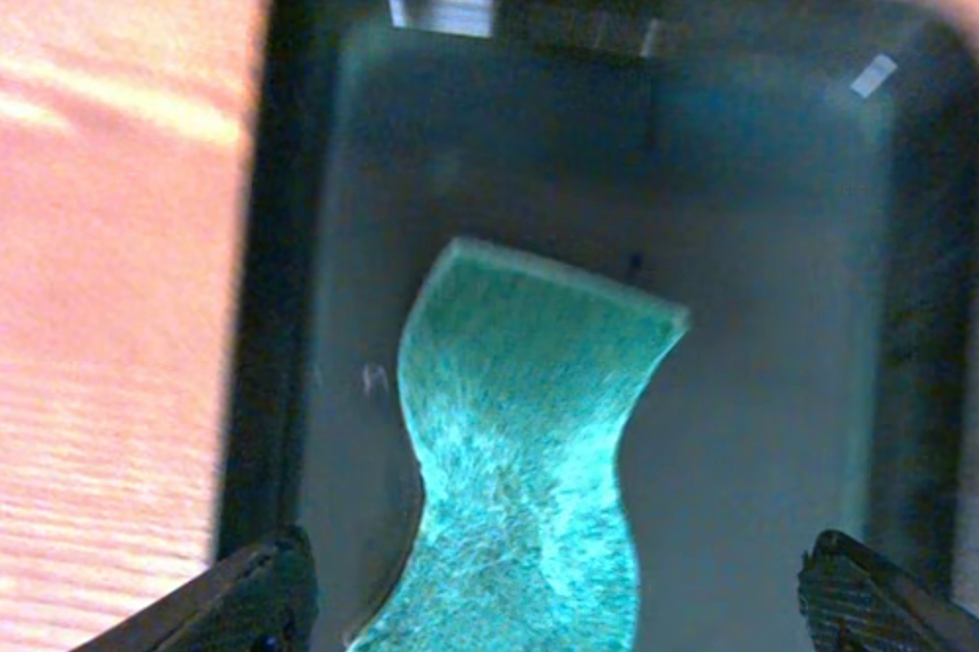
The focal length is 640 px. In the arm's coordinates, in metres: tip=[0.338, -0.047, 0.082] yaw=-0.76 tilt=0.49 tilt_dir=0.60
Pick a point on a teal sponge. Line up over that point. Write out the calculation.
Teal sponge: pixel (516, 466)
Spot straight below the gripper: (527, 477)
Offset right in the image ~ -0.003 m
Offset up in the image ~ 0.003 m
Image right, in the arm's axes = (cos(yaw), sin(yaw)) = (cos(-0.76), sin(-0.76)) = (0.725, -0.689)
Image up, in the arm's axes = (-sin(yaw), cos(yaw)) = (0.689, 0.725)
Move = offset right * image right + offset up * image up = -0.003 * (0.725, -0.689) + 0.003 * (0.689, 0.725) = (0.000, 0.004) m
New position = tip + move = (0.338, -0.047) + (0.000, 0.004) = (0.338, -0.043) m
Length of the move = sqrt(0.000**2 + 0.004**2) = 0.004 m
Lined up to begin with (within 0.02 m)? 0.004 < 0.02, so yes
